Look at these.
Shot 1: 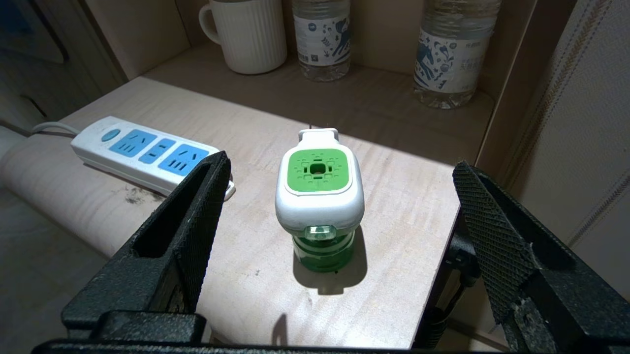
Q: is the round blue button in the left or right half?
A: left
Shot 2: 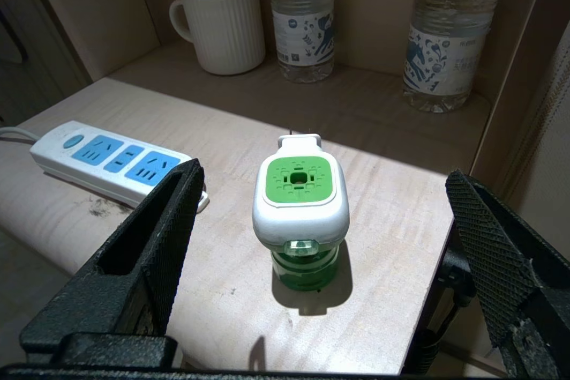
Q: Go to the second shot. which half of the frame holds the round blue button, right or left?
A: left
